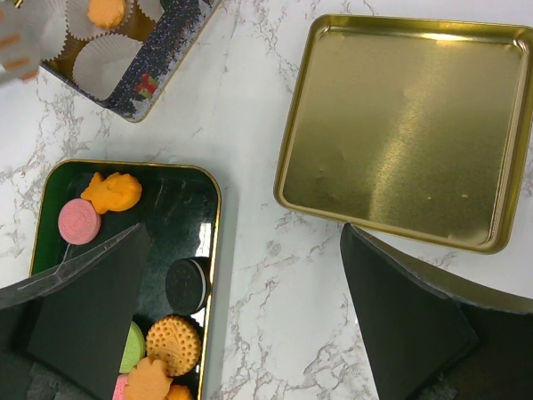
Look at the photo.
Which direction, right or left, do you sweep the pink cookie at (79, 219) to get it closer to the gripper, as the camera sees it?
right

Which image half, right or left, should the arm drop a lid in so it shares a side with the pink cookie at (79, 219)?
left

